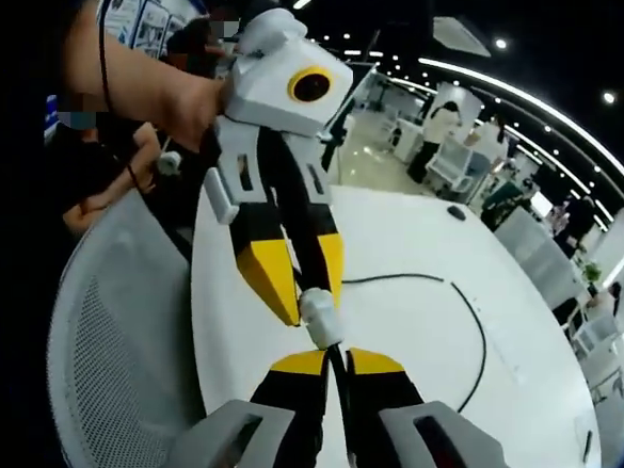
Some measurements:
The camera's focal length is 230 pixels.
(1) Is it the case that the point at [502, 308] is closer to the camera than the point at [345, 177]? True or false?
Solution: true
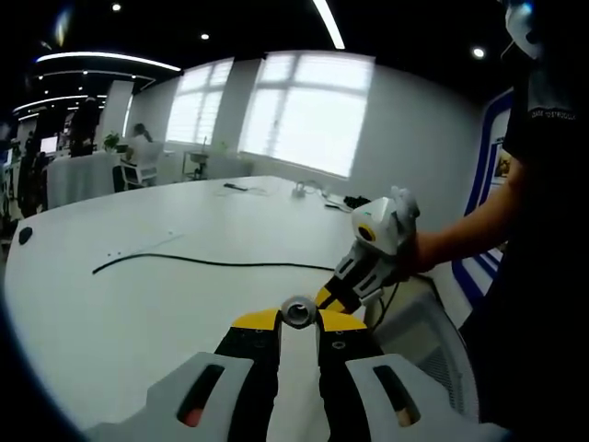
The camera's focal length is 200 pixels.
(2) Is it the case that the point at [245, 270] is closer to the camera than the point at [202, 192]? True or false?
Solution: true
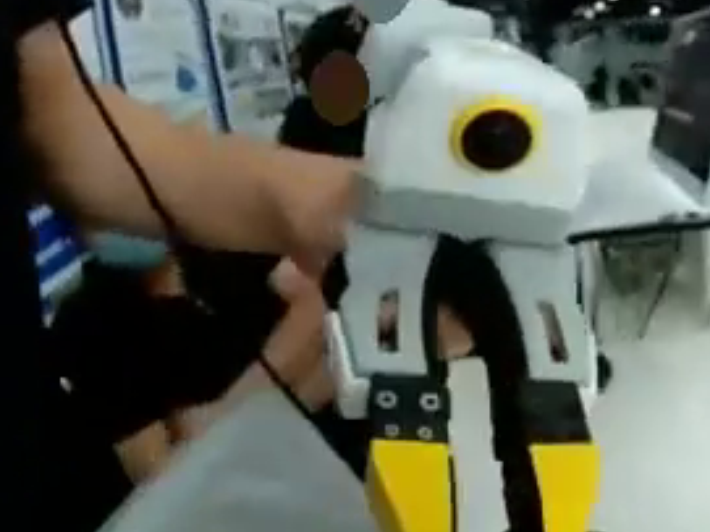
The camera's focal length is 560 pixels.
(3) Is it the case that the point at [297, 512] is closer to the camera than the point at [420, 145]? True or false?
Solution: false
